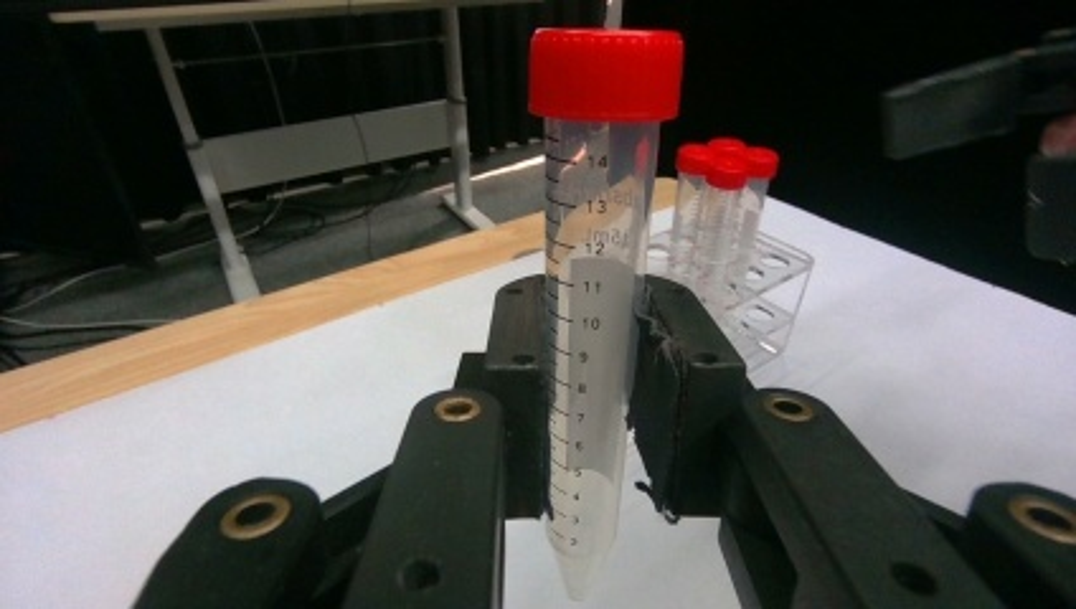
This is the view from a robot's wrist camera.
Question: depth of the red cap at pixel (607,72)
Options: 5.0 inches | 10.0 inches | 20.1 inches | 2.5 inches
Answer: 2.5 inches

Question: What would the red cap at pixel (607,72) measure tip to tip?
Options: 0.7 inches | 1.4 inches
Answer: 0.7 inches

